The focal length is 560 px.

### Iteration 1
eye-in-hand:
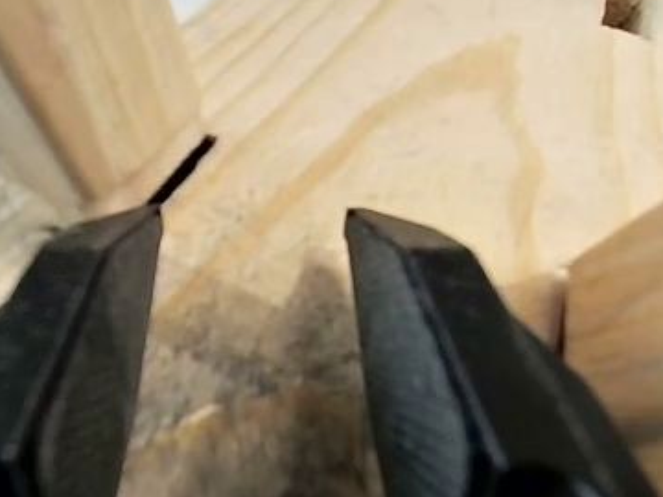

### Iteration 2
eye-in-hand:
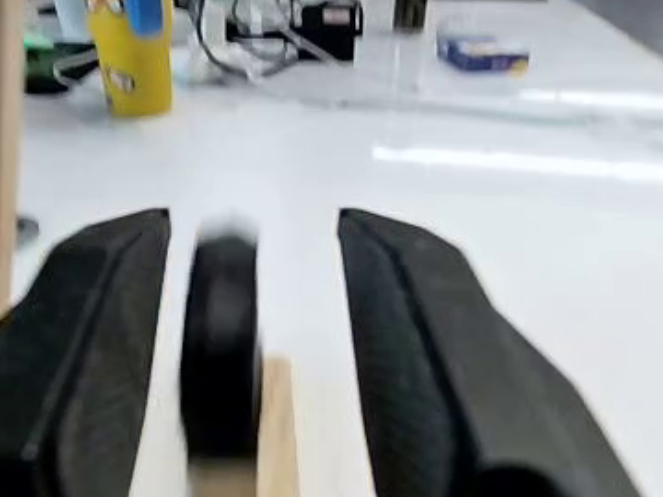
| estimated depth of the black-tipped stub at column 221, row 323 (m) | 0.080 |
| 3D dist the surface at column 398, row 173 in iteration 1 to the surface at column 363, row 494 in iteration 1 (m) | 0.070 |
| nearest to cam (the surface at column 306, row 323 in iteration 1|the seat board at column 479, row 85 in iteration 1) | surface at column 306, row 323 in iteration 1 |
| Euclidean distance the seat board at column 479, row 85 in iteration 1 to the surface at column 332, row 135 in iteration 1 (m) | 0.048 |
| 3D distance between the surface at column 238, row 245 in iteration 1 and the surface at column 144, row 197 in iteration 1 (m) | 0.023 |
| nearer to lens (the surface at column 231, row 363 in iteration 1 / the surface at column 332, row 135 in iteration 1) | surface at column 231, row 363 in iteration 1 |
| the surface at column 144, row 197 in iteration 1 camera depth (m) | 0.114 |
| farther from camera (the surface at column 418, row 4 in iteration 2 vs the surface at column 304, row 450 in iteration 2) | surface at column 418, row 4 in iteration 2 |
